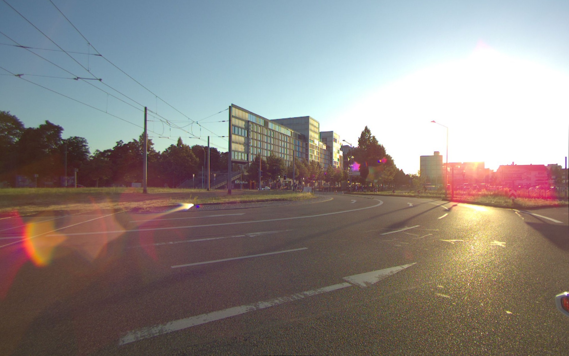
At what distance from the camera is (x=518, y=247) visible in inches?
265

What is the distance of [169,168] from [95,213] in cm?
6141

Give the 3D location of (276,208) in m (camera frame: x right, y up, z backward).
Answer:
(-0.52, -1.31, -14.06)

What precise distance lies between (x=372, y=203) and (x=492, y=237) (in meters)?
10.4

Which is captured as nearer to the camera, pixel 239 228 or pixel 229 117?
pixel 239 228

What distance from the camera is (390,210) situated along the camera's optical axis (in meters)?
14.3

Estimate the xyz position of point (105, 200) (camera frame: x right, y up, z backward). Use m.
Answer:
(-10.54, -1.13, -17.01)

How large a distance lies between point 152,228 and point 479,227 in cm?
1027

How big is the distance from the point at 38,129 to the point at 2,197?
67.3 meters

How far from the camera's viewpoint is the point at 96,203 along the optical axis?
14496 millimetres

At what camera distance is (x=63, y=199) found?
1683 centimetres

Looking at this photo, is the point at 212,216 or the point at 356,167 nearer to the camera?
the point at 212,216

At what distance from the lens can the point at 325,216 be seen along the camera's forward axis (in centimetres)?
1157

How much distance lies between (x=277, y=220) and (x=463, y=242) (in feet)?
18.4

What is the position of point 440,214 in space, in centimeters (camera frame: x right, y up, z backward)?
(682, -148, -1296)

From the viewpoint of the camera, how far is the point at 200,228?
331 inches

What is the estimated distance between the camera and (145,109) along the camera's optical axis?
2998cm

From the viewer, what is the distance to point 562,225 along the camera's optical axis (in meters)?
10.6

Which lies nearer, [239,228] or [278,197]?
[239,228]

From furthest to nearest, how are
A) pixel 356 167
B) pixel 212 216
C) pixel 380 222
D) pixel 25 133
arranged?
pixel 25 133, pixel 356 167, pixel 212 216, pixel 380 222

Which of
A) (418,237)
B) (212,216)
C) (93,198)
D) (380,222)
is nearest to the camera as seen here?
(418,237)

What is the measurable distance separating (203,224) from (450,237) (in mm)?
7121

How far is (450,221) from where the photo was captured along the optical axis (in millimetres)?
10805
